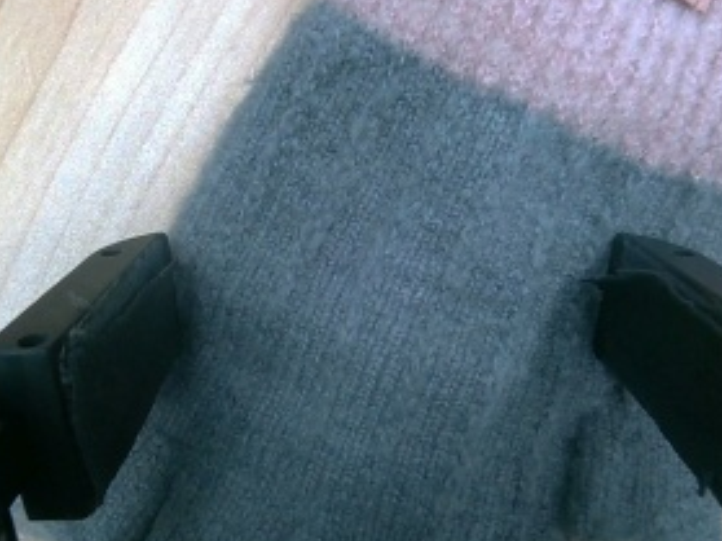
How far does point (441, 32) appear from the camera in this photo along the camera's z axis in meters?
0.10

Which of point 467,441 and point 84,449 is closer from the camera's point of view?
point 84,449

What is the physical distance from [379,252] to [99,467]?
0.179 feet

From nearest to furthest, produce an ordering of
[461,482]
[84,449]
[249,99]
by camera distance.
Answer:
[84,449] < [461,482] < [249,99]

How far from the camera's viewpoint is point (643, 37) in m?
0.11

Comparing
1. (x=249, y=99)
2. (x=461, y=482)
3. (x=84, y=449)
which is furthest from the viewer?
(x=249, y=99)

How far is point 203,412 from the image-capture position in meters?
0.10

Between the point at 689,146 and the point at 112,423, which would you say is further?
the point at 689,146

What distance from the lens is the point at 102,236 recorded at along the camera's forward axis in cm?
11.1

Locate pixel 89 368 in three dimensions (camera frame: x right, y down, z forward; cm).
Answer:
(-3.3, 1.2, 6.8)

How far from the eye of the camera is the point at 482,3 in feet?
0.35

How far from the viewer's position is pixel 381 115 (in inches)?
4.06

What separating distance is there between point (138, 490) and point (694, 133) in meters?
0.12

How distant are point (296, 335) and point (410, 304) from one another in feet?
0.07

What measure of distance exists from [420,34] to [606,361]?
67mm

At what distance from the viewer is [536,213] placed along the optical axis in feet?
0.34

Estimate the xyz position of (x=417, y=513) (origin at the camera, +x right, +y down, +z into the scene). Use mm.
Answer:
(10, 41, 94)

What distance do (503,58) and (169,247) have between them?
2.79 inches

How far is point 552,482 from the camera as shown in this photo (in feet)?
0.32

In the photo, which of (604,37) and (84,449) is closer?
(84,449)

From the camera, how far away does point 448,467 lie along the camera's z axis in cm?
9.5

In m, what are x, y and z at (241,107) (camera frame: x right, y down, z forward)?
(-0.024, -0.033, 0.115)

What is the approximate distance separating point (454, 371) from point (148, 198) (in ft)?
0.23
